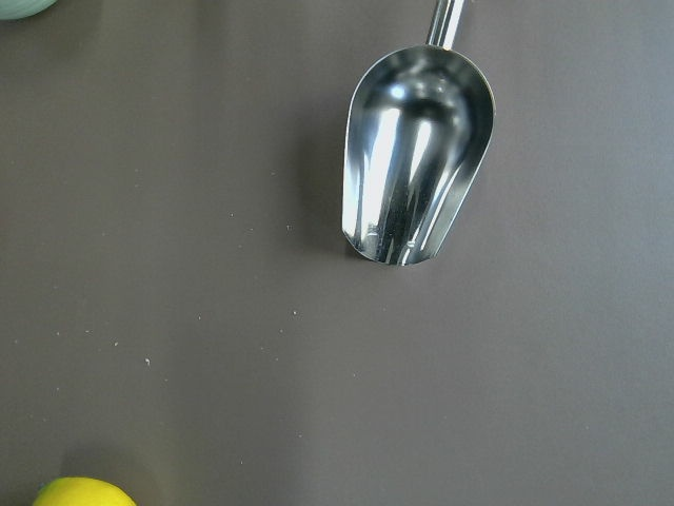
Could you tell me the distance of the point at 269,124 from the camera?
36.9cm

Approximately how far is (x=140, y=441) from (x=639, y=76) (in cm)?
45.0

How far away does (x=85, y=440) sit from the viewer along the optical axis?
350 mm

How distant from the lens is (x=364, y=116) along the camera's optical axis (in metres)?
0.333

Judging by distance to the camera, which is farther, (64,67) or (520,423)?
(64,67)

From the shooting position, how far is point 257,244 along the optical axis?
0.359m

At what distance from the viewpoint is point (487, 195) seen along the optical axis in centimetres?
35.4

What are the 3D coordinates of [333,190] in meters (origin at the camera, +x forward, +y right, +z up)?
(0.361, -0.004, 0.045)

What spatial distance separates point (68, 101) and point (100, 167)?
0.060 meters

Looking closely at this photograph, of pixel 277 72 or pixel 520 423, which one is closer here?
pixel 520 423

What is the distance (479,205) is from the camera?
0.353 m

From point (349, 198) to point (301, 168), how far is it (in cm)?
5.0

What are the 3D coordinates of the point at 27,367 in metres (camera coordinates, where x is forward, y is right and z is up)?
(0.358, -0.229, -0.085)

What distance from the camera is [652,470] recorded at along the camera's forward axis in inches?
12.89

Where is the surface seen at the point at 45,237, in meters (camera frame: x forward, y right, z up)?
(0.368, -0.222, 0.011)

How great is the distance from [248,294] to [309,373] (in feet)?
0.236

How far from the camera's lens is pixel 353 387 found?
344 millimetres

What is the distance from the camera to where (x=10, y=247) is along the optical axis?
0.369 metres

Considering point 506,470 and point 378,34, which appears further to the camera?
point 378,34

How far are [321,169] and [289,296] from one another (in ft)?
0.320

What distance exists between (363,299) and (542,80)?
21.0 cm
